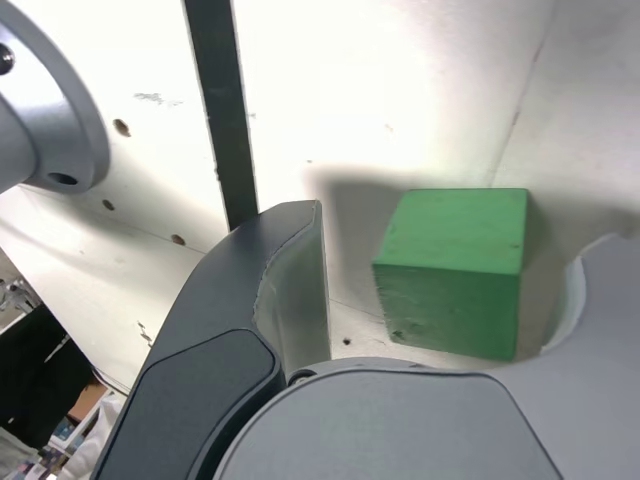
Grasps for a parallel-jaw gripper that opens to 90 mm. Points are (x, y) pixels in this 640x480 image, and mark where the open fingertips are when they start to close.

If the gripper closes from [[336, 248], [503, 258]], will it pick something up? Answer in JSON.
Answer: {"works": false, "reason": "finger_hits_object"}

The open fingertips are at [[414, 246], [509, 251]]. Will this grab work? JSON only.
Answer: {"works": false, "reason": "too_narrow"}

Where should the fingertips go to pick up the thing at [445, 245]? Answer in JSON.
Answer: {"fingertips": [[374, 243], [564, 255]]}

